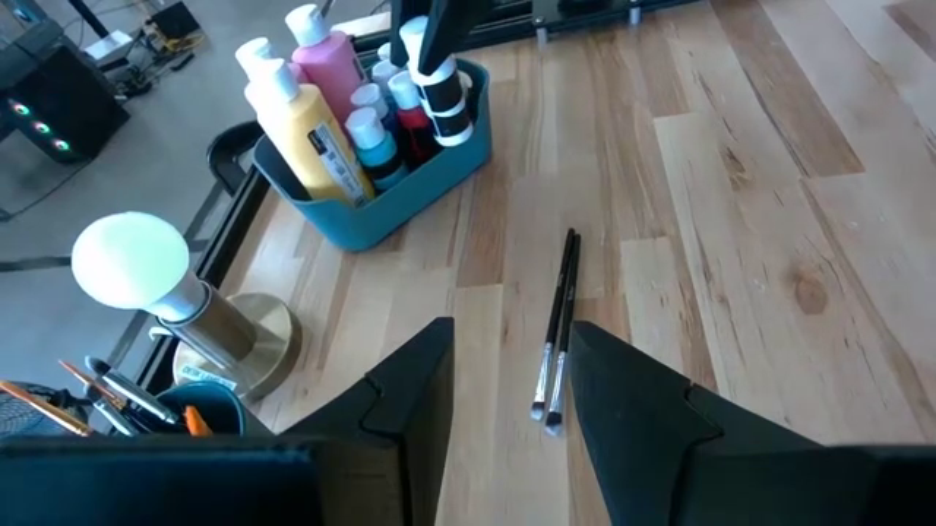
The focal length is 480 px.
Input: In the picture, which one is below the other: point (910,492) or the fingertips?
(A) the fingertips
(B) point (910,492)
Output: B
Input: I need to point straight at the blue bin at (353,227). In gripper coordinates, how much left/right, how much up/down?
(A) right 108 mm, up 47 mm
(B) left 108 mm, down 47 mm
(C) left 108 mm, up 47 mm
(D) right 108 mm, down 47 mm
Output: B
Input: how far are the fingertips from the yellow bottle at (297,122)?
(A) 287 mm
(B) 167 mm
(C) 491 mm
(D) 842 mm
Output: A
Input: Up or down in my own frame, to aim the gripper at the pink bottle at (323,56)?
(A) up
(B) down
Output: A
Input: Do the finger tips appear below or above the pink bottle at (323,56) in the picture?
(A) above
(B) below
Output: B
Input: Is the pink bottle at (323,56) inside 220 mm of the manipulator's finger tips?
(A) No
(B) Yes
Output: A
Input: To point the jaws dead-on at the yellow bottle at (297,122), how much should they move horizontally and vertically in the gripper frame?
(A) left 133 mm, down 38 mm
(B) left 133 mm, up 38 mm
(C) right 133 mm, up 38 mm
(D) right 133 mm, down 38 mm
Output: B
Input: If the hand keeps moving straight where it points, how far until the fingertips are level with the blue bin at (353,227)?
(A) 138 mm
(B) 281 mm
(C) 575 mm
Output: B
